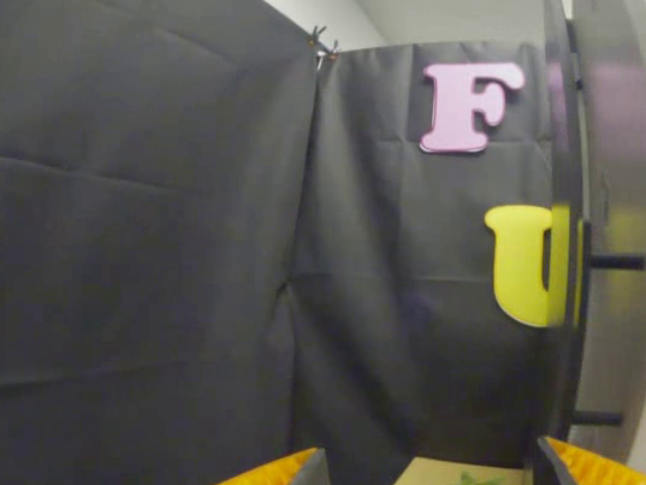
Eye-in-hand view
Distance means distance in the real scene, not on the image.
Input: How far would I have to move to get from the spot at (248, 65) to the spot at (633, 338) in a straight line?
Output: Roughly 116 cm
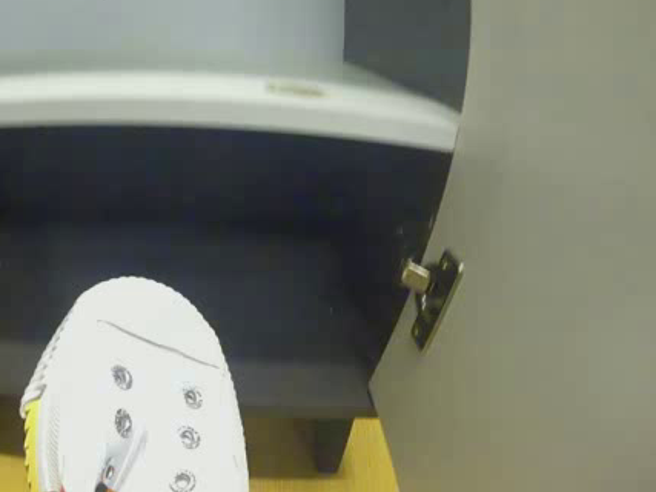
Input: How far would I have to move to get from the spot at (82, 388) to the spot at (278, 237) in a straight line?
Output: Roughly 35 cm
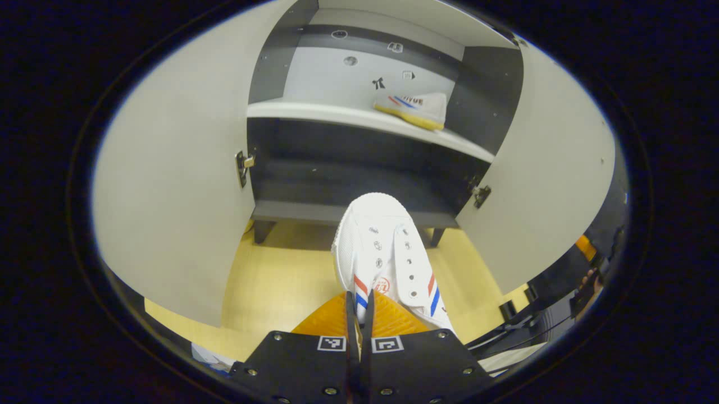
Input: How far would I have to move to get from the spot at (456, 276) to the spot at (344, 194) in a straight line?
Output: Roughly 33 cm
